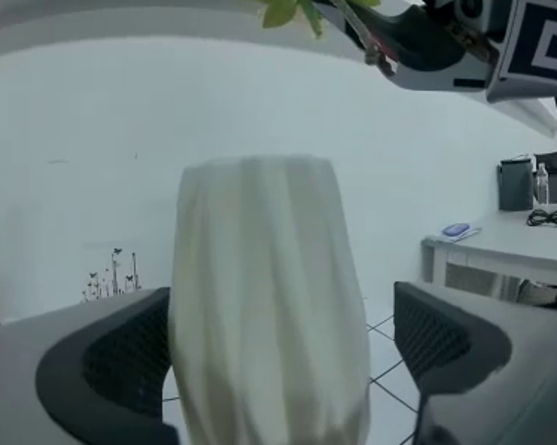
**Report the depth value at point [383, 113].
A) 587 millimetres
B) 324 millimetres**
A

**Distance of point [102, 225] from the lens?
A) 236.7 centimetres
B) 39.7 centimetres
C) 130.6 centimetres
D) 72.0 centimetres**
B

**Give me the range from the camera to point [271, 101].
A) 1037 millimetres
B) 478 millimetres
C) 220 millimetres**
B

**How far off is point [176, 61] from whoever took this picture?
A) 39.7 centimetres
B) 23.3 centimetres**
A

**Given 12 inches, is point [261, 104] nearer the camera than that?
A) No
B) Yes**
A

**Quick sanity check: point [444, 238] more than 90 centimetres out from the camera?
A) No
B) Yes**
A

